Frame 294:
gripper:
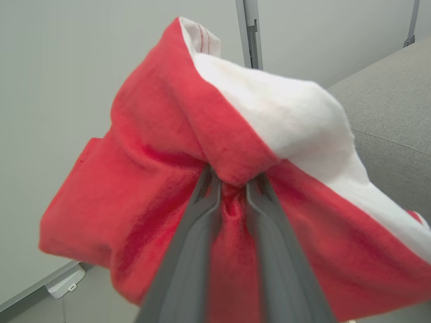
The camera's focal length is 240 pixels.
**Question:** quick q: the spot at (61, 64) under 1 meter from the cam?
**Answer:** Yes.

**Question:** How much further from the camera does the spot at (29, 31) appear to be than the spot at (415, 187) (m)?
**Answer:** 0.10

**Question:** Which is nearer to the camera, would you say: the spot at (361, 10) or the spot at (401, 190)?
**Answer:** spot at (401, 190)

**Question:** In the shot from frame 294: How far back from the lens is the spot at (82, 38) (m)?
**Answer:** 0.50

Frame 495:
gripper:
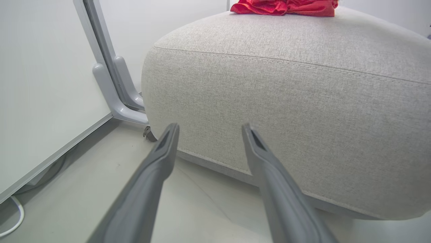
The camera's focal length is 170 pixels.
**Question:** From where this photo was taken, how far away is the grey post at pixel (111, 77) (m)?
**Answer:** 0.54

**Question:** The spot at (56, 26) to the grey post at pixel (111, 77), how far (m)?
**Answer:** 0.20

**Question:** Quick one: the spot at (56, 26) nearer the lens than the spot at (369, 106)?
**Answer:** No.

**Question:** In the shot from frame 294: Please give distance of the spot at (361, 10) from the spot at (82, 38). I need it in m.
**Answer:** 1.04

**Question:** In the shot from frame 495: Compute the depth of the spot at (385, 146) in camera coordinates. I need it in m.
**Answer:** 0.19

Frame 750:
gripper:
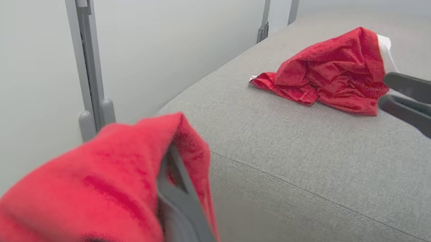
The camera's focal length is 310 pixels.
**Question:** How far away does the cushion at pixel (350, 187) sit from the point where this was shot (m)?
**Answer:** 0.41

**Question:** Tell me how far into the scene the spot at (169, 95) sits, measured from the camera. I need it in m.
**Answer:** 1.07

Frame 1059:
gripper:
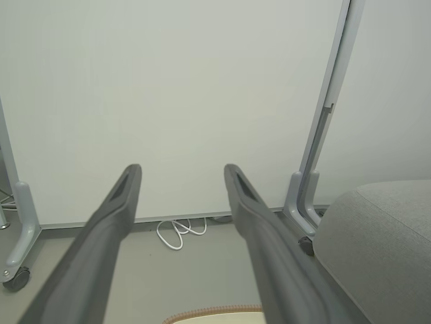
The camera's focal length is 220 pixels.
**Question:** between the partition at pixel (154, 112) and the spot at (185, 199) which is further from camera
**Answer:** spot at (185, 199)

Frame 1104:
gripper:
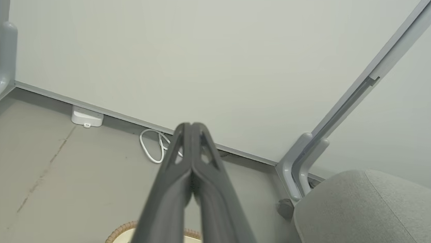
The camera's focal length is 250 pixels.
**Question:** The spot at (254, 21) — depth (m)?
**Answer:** 0.66

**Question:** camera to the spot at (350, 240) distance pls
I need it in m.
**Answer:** 0.54

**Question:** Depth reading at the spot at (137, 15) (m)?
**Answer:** 0.62

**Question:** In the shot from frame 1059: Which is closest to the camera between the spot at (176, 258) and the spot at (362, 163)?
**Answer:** spot at (176, 258)

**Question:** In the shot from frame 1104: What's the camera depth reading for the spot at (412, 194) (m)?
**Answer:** 0.57

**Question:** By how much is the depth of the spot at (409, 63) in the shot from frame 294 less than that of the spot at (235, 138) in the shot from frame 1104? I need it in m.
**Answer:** 0.34

